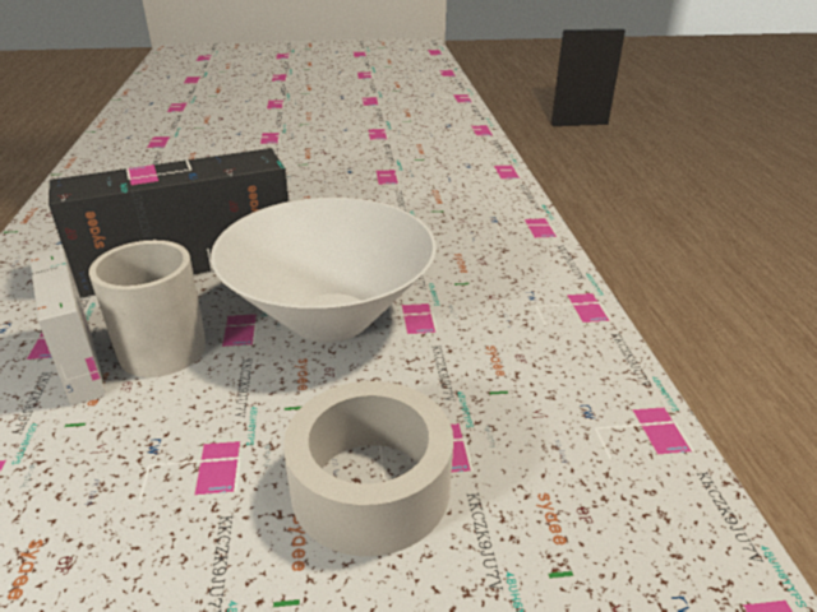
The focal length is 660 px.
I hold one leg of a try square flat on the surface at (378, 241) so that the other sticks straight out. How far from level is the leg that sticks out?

37 degrees

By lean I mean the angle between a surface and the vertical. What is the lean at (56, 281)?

90 degrees

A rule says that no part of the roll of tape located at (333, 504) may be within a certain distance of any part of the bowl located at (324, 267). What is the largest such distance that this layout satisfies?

6.0 cm

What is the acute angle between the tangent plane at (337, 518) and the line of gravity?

0 degrees

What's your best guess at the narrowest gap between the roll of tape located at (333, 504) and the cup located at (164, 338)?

14.6 cm

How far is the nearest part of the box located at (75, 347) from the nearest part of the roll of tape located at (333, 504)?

17.6 cm

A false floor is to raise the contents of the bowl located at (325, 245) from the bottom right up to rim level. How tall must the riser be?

7.3 cm

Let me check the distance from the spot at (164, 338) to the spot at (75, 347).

6.2 cm

